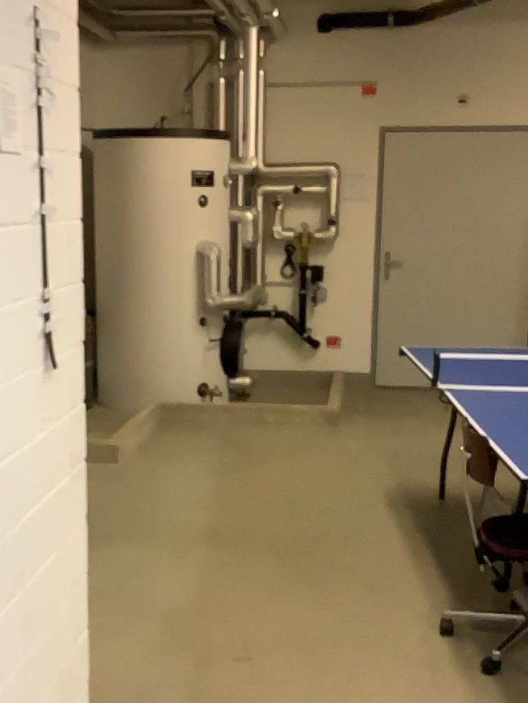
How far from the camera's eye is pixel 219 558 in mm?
4684

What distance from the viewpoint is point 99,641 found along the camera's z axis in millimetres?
3803

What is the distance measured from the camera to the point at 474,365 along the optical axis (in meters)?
4.63

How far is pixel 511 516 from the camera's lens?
12.6 ft

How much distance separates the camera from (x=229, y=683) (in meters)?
3.53

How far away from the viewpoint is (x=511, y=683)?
140 inches
